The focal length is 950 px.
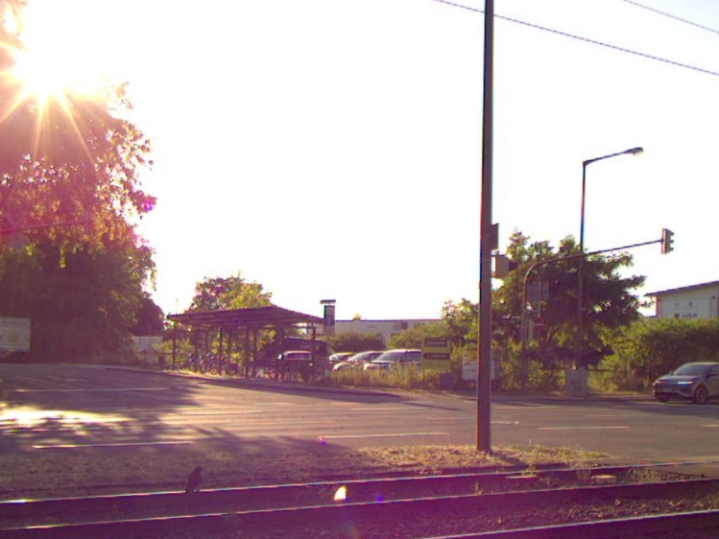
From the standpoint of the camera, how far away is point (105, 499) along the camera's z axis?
9362 mm

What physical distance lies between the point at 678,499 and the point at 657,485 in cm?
120

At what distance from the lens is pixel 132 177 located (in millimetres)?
44785

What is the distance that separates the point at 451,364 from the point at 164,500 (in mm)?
33097

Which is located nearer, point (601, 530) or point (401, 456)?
point (601, 530)

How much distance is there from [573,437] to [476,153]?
5748mm

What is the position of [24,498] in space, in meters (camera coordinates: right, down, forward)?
(-3.31, 2.17, 8.92)

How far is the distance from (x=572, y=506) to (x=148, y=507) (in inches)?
174

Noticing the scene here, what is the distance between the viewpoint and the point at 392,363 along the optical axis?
42.0 metres

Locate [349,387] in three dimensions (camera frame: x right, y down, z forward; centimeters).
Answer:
(-43, 458, 3791)

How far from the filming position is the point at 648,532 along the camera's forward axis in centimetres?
865

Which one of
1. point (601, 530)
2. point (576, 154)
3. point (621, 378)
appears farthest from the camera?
point (621, 378)

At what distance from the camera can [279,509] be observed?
8913 mm

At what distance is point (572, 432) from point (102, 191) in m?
32.6

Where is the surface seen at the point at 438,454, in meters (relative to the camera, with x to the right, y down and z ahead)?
(1.11, 2.55, 13.61)

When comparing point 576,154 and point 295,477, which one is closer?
point 295,477

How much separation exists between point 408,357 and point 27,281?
145 feet

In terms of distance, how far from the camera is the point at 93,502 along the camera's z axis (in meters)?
9.26

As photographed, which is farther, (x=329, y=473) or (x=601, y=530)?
(x=329, y=473)

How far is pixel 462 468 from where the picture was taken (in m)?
12.3

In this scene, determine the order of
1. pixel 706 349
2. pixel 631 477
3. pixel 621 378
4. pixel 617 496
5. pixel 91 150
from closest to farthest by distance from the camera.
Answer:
pixel 617 496 < pixel 631 477 < pixel 91 150 < pixel 621 378 < pixel 706 349

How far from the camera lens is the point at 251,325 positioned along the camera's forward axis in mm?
56461

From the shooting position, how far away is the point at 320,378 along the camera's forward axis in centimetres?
4205
